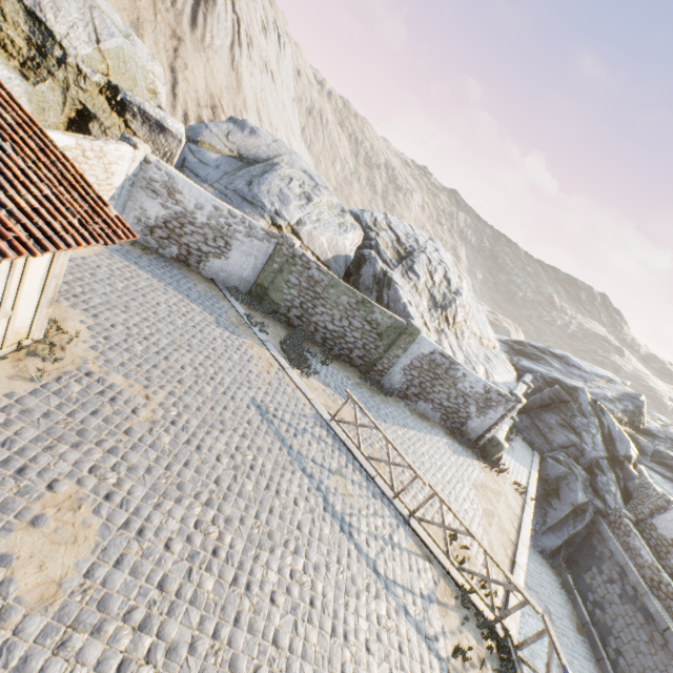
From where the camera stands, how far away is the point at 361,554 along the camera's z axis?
297 inches

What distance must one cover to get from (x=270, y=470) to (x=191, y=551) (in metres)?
2.50

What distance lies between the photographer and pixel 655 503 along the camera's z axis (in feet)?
59.0

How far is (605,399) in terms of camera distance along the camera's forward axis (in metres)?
25.2

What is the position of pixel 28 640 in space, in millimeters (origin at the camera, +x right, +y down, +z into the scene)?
(-3562, 3525, 3896)

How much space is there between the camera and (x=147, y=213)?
12.4 metres

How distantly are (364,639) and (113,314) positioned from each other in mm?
9274

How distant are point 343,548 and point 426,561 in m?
2.64

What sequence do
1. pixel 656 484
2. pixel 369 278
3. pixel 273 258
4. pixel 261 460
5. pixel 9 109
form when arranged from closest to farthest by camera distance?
1. pixel 9 109
2. pixel 261 460
3. pixel 273 258
4. pixel 369 278
5. pixel 656 484

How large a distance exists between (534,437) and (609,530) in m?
5.67

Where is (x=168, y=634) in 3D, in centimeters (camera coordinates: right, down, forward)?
(-231, 411, 464)

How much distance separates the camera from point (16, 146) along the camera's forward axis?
5027 mm

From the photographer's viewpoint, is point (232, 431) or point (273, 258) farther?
point (273, 258)

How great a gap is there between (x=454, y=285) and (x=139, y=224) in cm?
1992

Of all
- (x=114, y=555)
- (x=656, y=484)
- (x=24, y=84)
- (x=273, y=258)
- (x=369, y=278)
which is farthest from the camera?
(x=656, y=484)

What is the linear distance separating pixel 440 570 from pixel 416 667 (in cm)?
256

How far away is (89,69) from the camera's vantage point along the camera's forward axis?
10602mm

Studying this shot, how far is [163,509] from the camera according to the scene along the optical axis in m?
5.86

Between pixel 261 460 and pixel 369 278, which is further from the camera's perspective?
pixel 369 278

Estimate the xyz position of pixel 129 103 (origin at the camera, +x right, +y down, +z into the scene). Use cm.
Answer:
(-707, -797, 1151)

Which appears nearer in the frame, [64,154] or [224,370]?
[64,154]

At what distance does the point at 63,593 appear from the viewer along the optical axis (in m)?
4.36

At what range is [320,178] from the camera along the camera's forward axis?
19078 mm
